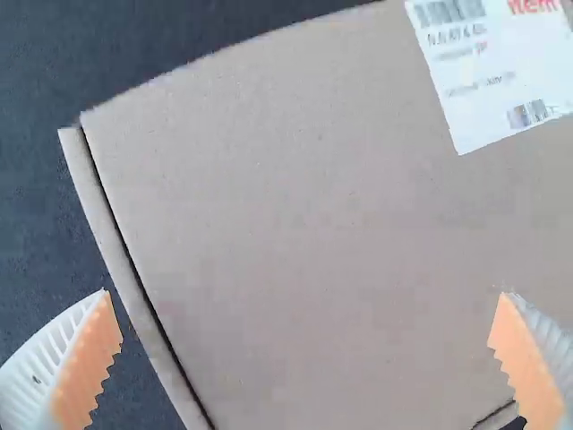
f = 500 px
Depth to pixel [235, 24], please. In m, please. Leave out the unit.
0.211
Compute the depth of the shut brown cardboard box @ [295, 270] in camera coordinates. In m, please. Leave out the unit.
0.124
depth from camera for pixel [138, 28]
In m, please. Leave out the unit.
0.202
Give the 3D distance separating pixel [259, 410] and the shut brown cardboard box @ [295, 270]. In m, please. Leave out the unit.
0.039
